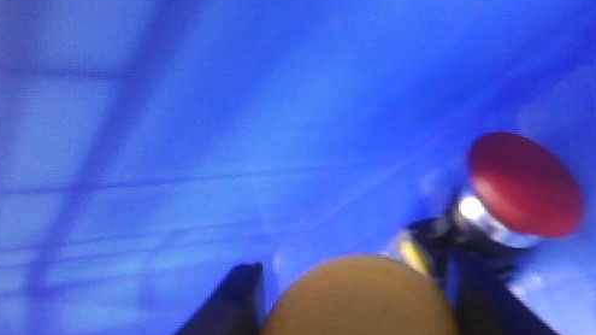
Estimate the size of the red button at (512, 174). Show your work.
Physical size ~ 3.7 cm
Edges: (478, 139), (571, 233)
Apparent size = sqrt((571 - 478)**2 + (233 - 139)**2) = 132 px
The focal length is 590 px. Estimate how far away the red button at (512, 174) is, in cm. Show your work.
Distance from the camera = focal length * physical size / apparent size = 590 * 3.7 / 132 = 16.5 cm
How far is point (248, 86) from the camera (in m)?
0.162
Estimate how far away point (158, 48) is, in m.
0.136
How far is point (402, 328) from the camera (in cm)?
10.5
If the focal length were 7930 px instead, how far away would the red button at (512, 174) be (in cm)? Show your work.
Distance from the camera = focal length * physical size / apparent size = 7930 * 3.7 / 132 = 222.3 cm
